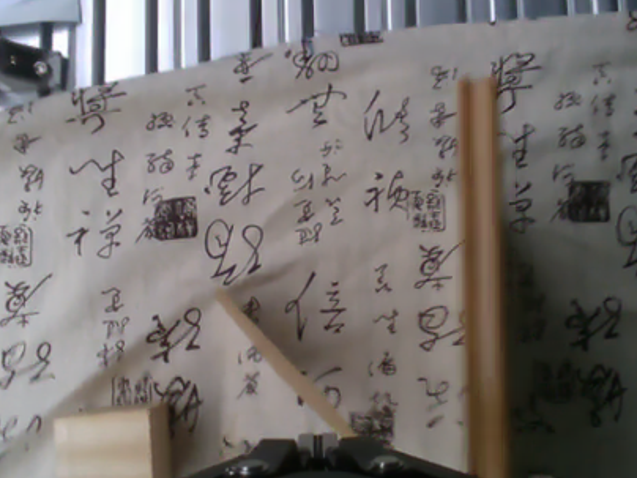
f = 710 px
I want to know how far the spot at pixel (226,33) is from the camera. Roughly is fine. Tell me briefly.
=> 18 inches or so.
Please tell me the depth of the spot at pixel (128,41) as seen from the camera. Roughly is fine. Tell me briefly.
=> Close to 18 inches.
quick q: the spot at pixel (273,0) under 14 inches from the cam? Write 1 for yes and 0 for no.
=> 0
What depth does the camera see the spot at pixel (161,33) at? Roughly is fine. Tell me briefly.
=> Somewhere near 18 inches.
